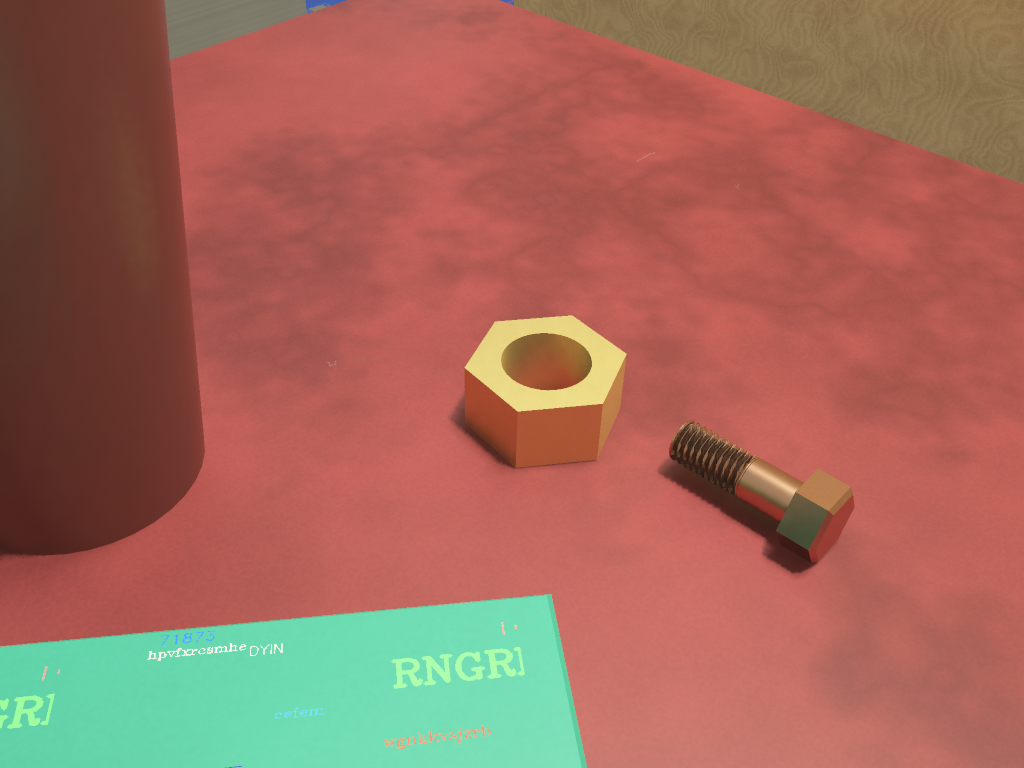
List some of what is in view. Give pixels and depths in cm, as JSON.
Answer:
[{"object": "nut", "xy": [544, 414], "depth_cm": 22.2}]

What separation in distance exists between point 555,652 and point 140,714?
54 millimetres

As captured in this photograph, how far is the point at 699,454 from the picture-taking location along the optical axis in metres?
0.22

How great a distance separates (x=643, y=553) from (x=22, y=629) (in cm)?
12.1

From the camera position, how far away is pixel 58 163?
15.5cm

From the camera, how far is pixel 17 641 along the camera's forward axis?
0.634 feet

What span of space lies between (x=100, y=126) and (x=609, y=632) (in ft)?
0.41

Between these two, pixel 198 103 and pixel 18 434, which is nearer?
pixel 18 434

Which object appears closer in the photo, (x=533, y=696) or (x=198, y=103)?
(x=533, y=696)

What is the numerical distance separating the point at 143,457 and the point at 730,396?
134 millimetres

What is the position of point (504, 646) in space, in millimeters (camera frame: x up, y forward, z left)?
(-35, 140, 1)

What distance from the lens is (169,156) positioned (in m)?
0.18

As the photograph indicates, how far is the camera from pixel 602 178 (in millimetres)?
332

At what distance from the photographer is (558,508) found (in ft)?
0.73

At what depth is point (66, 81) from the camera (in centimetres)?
14.9

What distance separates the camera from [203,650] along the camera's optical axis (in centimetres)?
13.9

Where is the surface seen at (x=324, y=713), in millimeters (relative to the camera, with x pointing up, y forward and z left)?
(-42, 132, 24)

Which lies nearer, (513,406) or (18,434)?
(18,434)
